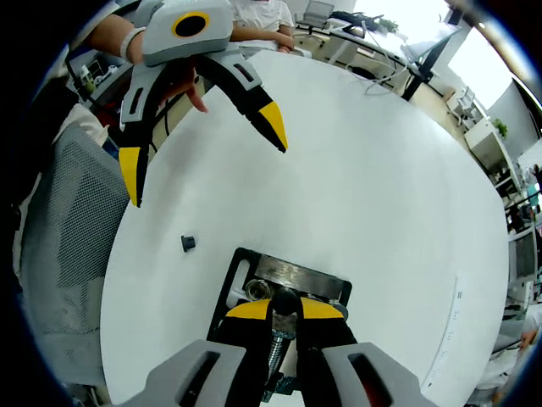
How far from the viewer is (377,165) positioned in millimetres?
246

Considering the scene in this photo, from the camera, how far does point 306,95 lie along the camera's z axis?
0.286 metres

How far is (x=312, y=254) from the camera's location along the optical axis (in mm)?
196

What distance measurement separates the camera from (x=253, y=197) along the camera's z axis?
21.1cm

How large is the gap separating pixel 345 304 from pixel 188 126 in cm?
33.5

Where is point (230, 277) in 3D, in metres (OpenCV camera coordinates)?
(-0.051, 0.066, 0.177)

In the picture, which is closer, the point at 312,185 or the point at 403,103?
the point at 312,185

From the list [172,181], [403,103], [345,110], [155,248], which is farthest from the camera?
[403,103]

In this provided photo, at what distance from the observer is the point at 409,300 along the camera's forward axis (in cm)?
18.4

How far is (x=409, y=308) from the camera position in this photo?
0.180 meters

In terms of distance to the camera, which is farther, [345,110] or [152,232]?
[345,110]

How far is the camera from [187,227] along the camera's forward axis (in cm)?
19.3

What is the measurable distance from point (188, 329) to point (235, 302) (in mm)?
70

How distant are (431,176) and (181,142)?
45.9cm

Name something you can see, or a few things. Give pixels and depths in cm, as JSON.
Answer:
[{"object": "dark rubber stopper", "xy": [284, 299], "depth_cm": 11.7}, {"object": "vial", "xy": [258, 291], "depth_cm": 13.6}]

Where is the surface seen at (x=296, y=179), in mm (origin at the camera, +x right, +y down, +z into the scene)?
(23, -45, 224)

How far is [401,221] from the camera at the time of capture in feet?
0.722

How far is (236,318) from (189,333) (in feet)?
0.469
